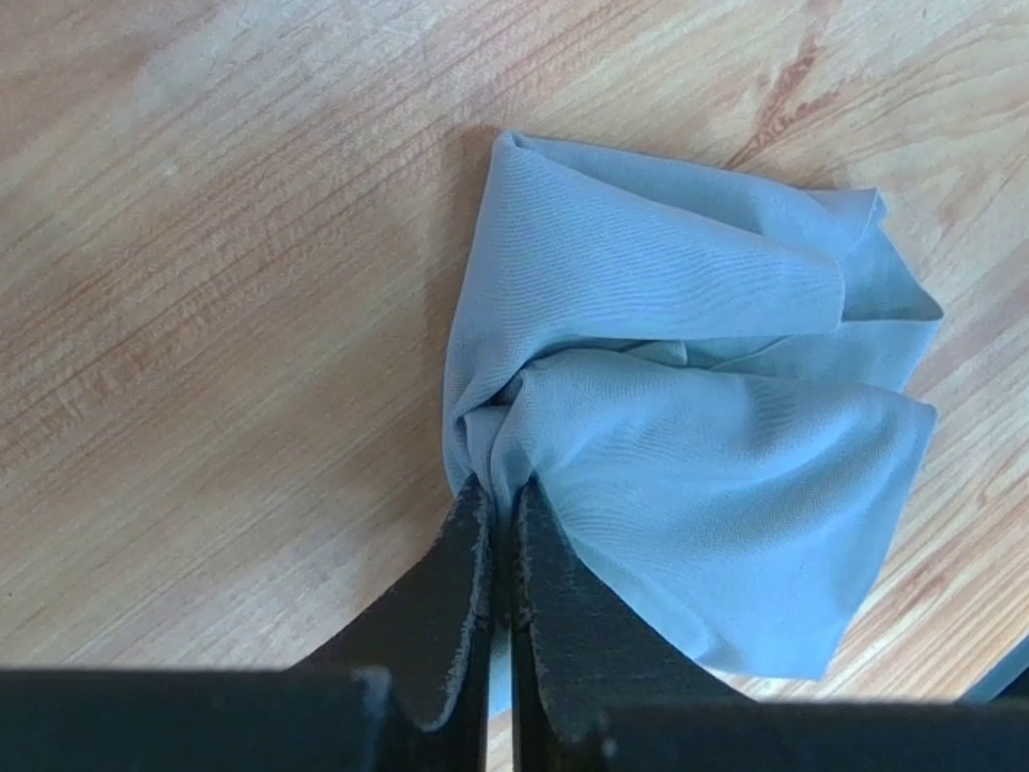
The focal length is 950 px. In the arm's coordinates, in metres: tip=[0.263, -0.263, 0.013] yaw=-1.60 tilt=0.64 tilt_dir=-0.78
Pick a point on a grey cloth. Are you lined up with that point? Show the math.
Grey cloth: at (694, 329)
Spot straight below the gripper: (484, 479)
Gap right in the image ~ 0.029 m
Gap up in the image ~ 0.027 m
Image right, in the arm's axes = (cos(yaw), sin(yaw)) = (cos(-1.60), sin(-1.60)) = (-0.029, -1.000)
Image up, in the arm's axes = (-sin(yaw), cos(yaw)) = (1.000, -0.029)
Move = gap right * image right + gap up * image up = 0.029 * (-0.029, -1.000) + 0.027 * (1.000, -0.029) = (0.026, -0.030) m
Goal = tip + move = (0.263, -0.263) + (0.026, -0.030) = (0.289, -0.293) m
Distance to move = sqrt(0.026**2 + (-0.030)**2) = 0.040 m
Lined up (within 0.02 m)? 0.040 >= 0.02, so no
